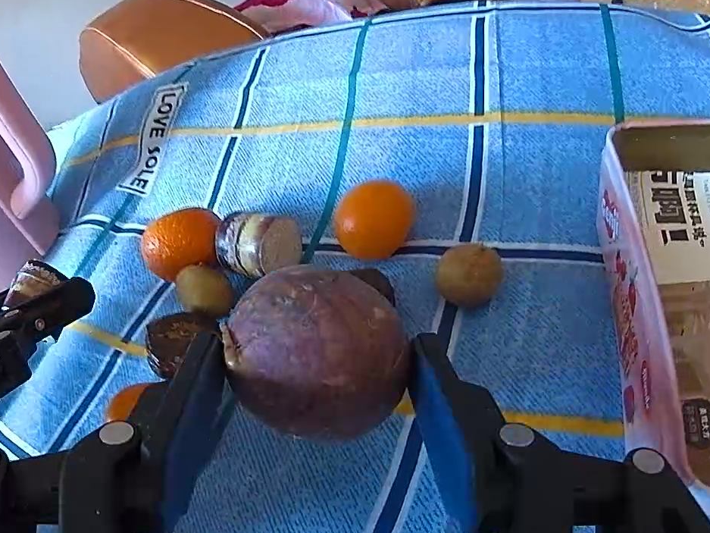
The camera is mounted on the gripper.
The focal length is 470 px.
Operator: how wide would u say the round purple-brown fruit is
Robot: 4.5cm
